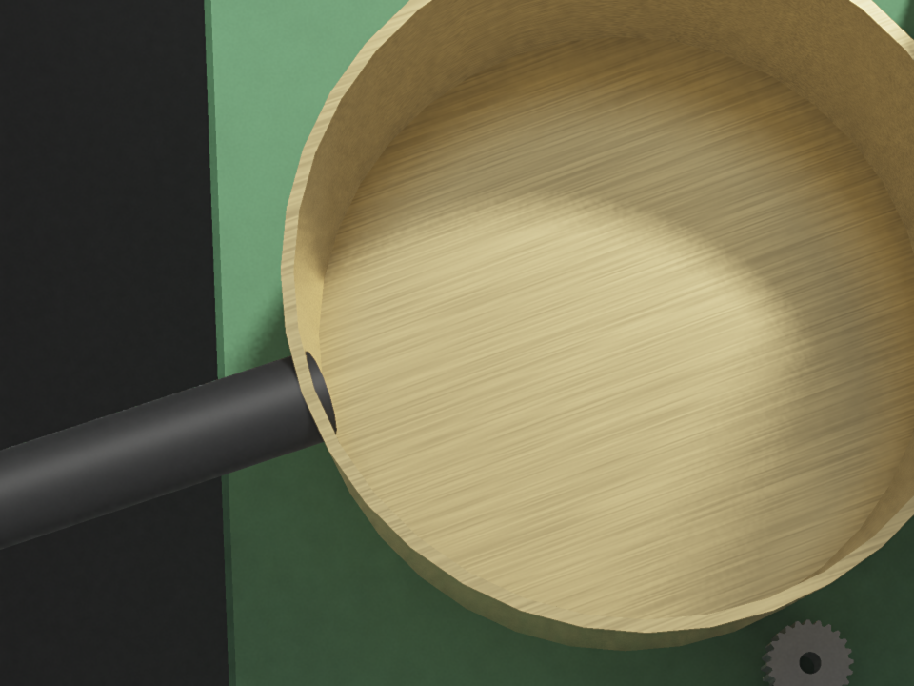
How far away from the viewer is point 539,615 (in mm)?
781

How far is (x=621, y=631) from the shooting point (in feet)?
2.56

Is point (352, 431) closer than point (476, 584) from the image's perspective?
No

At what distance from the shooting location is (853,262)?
0.89 meters

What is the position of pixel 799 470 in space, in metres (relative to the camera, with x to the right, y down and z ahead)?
(0.089, 0.033, 0.877)

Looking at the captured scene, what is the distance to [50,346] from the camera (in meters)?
1.54

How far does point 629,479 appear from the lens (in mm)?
876

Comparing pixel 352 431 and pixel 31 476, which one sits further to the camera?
pixel 352 431

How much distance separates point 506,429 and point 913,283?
11.3cm

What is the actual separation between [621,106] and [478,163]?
41 mm

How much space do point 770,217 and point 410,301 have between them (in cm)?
9.7

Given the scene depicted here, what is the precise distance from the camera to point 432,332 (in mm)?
882

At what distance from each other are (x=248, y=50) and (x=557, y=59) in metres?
0.08

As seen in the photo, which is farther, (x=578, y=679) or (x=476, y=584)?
(x=578, y=679)

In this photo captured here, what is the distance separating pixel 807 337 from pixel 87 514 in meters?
0.21

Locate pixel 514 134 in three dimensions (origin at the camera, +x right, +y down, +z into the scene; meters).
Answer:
(0.015, -0.055, 0.891)

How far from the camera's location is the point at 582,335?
2.894ft

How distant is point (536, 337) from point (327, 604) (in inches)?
3.46

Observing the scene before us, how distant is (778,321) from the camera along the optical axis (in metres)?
0.88

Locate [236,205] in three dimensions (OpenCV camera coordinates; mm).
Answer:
(-58, -36, 892)

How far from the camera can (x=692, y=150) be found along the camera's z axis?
890 millimetres
